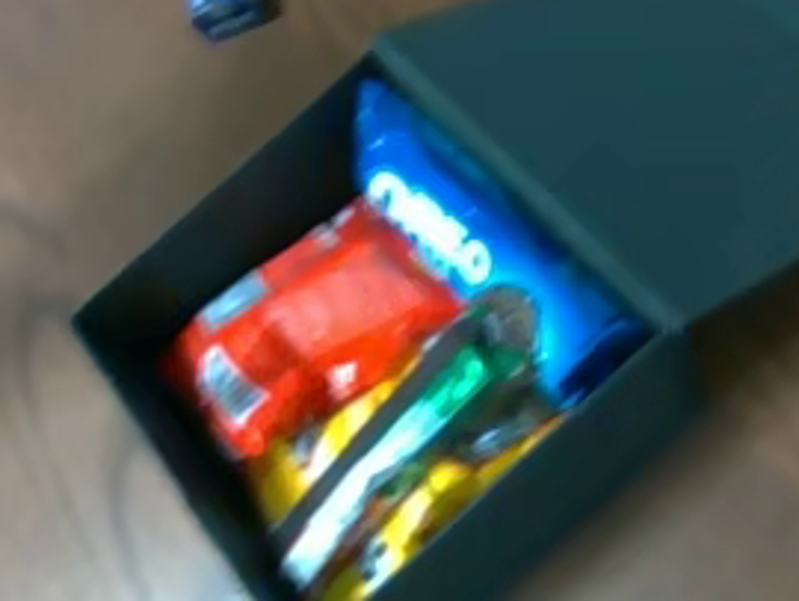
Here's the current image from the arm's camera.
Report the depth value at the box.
42.3 centimeters

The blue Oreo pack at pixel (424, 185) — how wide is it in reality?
3.9 centimeters

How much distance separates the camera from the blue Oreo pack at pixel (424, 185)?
40.1 centimeters

